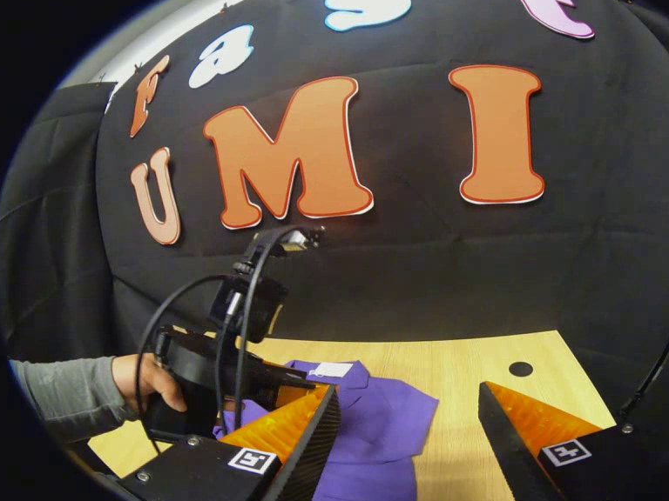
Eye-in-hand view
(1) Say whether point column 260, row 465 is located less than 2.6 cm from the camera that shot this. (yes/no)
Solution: No
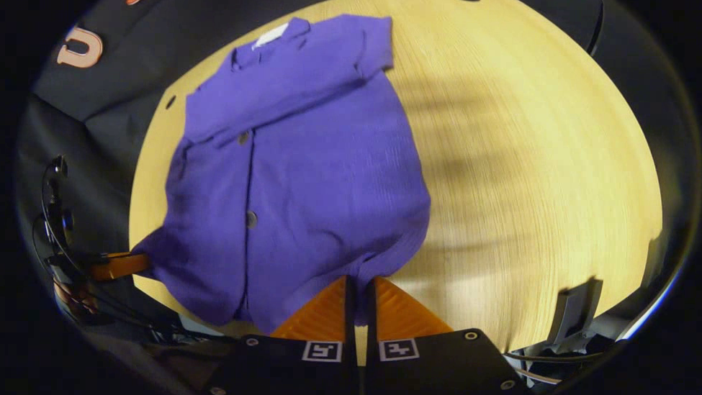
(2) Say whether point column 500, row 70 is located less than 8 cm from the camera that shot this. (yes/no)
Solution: No
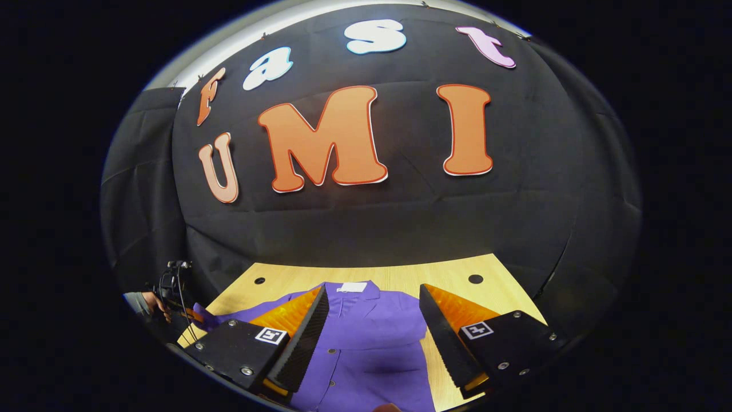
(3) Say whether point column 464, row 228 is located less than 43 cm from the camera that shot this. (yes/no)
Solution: No
